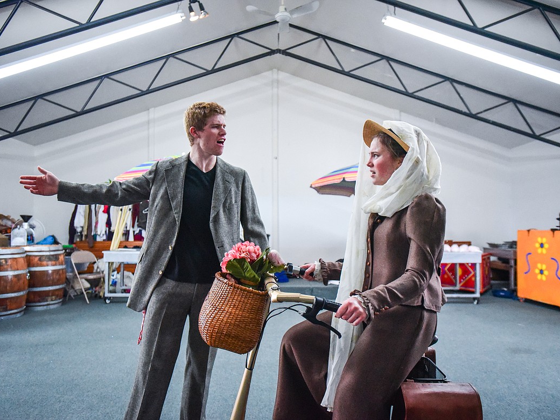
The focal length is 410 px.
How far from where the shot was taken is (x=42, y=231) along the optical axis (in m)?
7.48

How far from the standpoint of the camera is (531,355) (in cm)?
374

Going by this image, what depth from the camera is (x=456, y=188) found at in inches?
340

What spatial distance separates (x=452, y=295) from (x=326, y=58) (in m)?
4.87

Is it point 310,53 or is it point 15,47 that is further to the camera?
point 310,53

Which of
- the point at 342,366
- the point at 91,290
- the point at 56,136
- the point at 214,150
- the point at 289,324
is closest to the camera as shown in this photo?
the point at 342,366

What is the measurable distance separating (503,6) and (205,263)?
504 cm

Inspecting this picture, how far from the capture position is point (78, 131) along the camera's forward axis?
8.32m

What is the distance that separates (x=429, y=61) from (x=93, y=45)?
200 inches

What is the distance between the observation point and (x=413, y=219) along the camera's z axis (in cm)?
155

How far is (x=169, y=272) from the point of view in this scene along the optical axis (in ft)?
6.23

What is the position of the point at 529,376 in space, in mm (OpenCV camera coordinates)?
(1933, 1295, 3196)

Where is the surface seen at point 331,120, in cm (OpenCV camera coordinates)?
(114, -196, 896)

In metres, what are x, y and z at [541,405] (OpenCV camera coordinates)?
(1.70, 1.28, 2.68)

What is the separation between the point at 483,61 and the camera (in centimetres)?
616

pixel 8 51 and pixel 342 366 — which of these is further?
pixel 8 51

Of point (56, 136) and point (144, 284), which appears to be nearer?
point (144, 284)

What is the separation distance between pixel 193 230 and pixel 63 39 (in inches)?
205

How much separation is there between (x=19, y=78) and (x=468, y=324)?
276 inches

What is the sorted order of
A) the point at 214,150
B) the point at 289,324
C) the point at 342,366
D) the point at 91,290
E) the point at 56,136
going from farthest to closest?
the point at 56,136
the point at 91,290
the point at 289,324
the point at 214,150
the point at 342,366

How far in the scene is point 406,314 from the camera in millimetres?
1528

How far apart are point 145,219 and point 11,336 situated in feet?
11.5

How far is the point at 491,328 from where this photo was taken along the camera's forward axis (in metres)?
4.68
